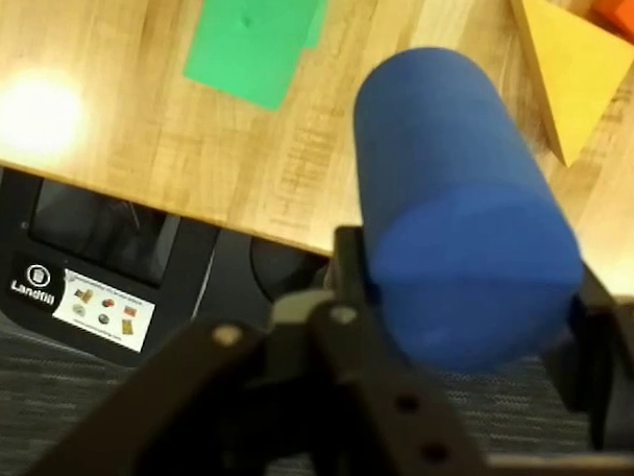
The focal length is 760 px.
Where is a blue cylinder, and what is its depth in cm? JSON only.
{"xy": [458, 207], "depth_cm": 13.9}
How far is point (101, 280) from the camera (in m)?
1.026
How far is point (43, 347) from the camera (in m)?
1.685
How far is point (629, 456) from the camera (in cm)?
9.6
